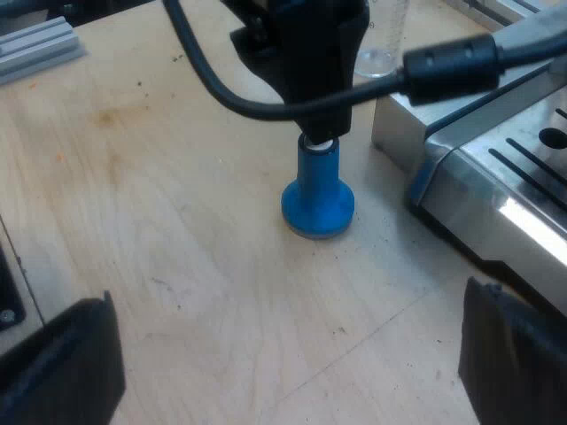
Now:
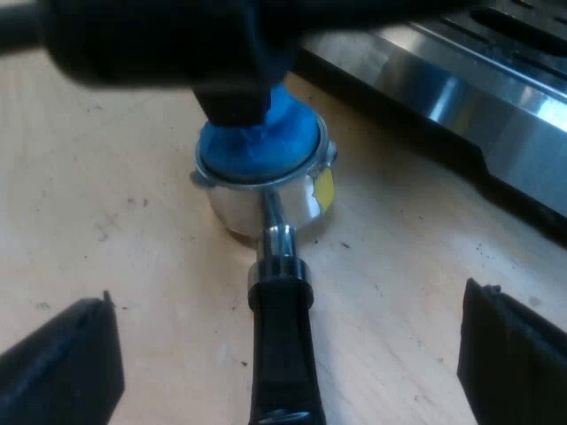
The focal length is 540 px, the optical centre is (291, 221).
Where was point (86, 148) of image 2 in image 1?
[333, 382]
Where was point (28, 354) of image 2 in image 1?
on the gripper
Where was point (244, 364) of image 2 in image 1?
out of view
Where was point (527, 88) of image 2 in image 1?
out of view
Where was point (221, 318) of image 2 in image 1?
out of view
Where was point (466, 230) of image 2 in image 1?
out of view
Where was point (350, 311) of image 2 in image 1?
out of view
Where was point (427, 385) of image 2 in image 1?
out of view
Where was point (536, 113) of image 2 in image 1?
out of view
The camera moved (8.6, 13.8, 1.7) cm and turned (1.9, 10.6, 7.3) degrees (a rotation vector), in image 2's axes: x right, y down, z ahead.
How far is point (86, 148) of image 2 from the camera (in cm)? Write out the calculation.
Same point in image 1: (333, 382)
Lens distortion: small
Without the rotation = (333, 382) rotated by (-1.9, -10.6, -7.3) degrees = (255, 401)
Shift in y = 401 - 148 = 253 px
Pixels from centre = 401 - 221 = 180 px
Depth = (focal length * move down - pixels from centre * move ahead) / shift = (540 * 13.8 - 180 * 1.7) / 253 = (7452 - 306) / 253 = 7146 / 253 = 28.2 cm
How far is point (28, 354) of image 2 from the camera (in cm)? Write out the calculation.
Same point in image 1: it moves with the camera, so can't triangulate
Depth: about 7.6 cm
